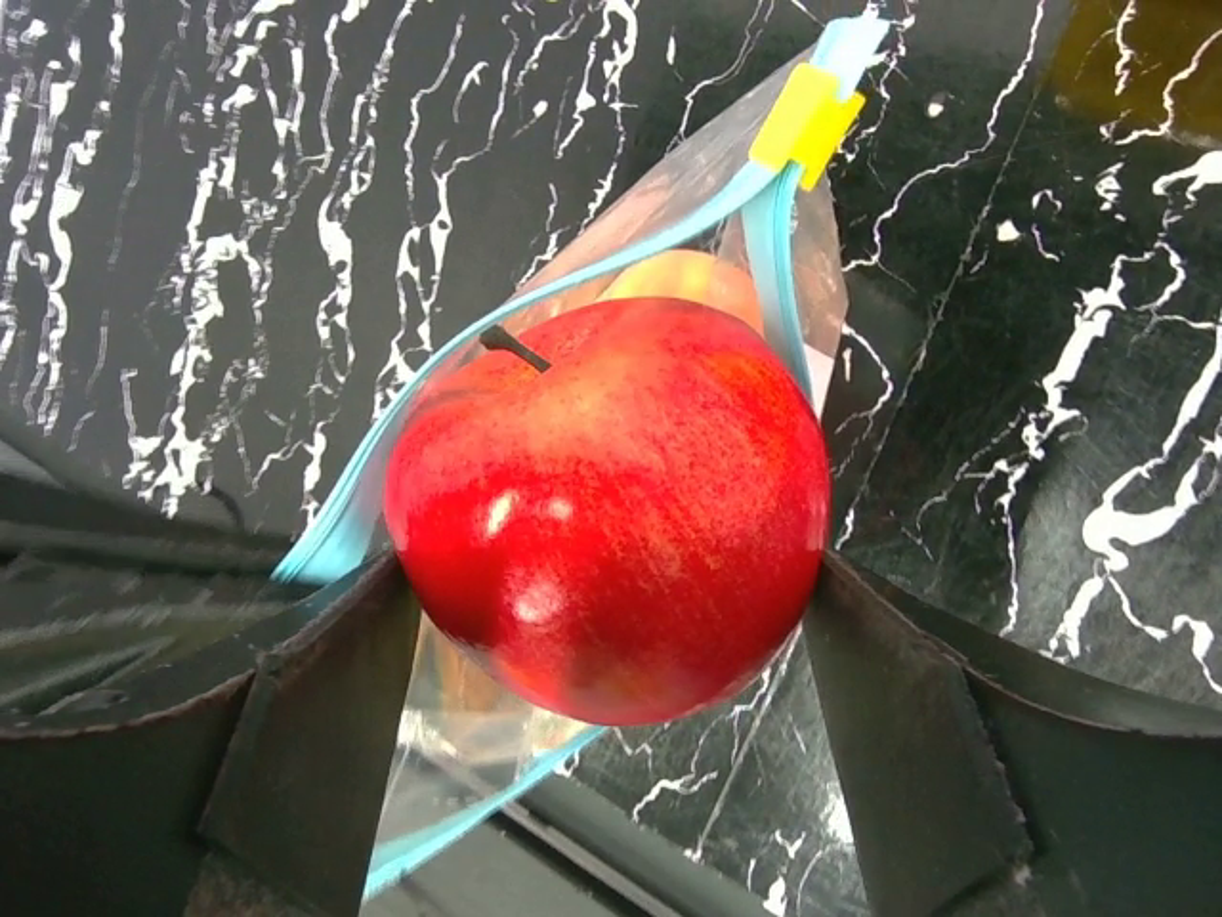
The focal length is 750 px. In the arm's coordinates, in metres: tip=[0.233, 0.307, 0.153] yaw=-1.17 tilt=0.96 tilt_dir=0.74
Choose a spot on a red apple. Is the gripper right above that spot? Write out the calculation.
Red apple: pixel (608, 516)
Going straight down, the gripper lands at: (609, 564)
Offset right in the image ≈ 0.016 m
Offset up in the image ≈ 0.012 m
Image right, in the arm's axes = (cos(yaw), sin(yaw)) = (cos(-1.17), sin(-1.17)) = (0.390, -0.921)
Image up, in the arm's axes = (-sin(yaw), cos(yaw)) = (0.921, 0.390)
Move = offset right × image right + offset up × image up = 0.016 × (0.390, -0.921) + 0.012 × (0.921, 0.390) = (0.017, -0.010) m
New position = tip + move = (0.233, 0.307) + (0.017, -0.010) = (0.250, 0.297) m
Length of the move = √(0.017² + (-0.010)²) = 0.01972 m
Lined up (within 0.02 m)? 0.01972 < 0.02, so yes
